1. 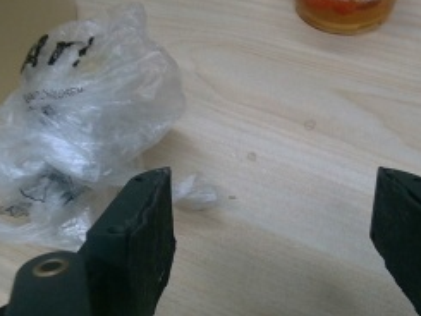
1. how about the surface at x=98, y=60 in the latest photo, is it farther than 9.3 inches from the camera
No.
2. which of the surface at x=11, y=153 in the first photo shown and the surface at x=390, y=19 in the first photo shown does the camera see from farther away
surface at x=390, y=19 in the first photo shown
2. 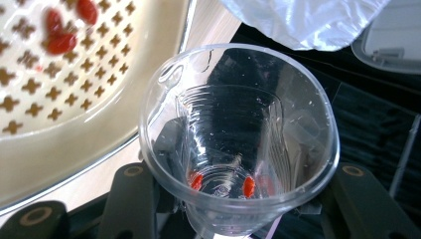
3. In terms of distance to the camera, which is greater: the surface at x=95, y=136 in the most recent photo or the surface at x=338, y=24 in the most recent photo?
surface at x=95, y=136 in the most recent photo
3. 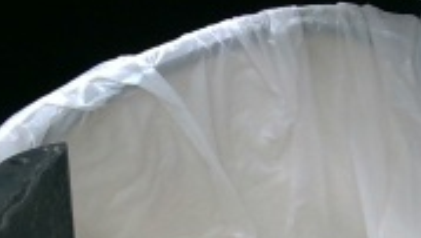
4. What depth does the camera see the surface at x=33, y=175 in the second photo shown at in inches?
9.7
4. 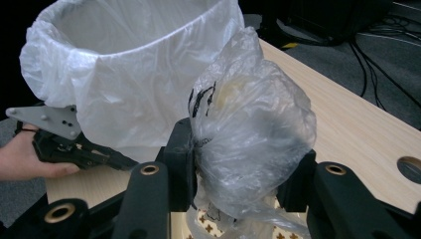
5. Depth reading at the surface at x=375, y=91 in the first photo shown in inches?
6.1
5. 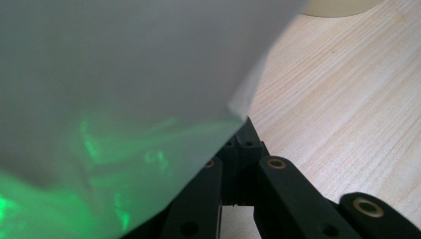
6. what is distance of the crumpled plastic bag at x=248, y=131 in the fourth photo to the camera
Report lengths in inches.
3.0
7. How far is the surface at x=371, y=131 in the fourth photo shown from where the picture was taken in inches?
15.6
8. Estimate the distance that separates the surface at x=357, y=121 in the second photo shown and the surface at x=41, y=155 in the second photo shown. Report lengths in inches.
84.9
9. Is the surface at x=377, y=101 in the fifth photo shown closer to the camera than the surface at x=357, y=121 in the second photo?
Yes.
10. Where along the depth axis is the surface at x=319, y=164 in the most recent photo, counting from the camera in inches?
4.8
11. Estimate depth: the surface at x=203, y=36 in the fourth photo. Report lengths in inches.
8.6
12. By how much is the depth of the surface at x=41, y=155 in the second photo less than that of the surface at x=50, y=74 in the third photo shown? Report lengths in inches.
32.7
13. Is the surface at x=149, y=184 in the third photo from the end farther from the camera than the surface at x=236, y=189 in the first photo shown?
Yes.
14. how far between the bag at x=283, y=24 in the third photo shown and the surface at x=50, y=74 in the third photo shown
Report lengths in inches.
36.7
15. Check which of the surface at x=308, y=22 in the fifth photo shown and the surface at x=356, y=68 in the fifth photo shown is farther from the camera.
surface at x=308, y=22 in the fifth photo shown
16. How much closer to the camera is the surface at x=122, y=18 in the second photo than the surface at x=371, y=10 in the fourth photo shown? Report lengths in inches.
50.8
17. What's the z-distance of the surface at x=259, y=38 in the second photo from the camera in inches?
66.0
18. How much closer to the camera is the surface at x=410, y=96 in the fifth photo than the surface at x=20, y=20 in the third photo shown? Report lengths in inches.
33.0
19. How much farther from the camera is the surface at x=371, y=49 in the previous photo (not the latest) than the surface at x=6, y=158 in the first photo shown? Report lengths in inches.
57.7
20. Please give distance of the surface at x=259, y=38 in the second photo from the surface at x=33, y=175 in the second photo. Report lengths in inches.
66.7
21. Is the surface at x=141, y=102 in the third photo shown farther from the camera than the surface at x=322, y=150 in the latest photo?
Yes.
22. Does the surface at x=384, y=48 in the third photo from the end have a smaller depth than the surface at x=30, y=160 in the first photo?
No.
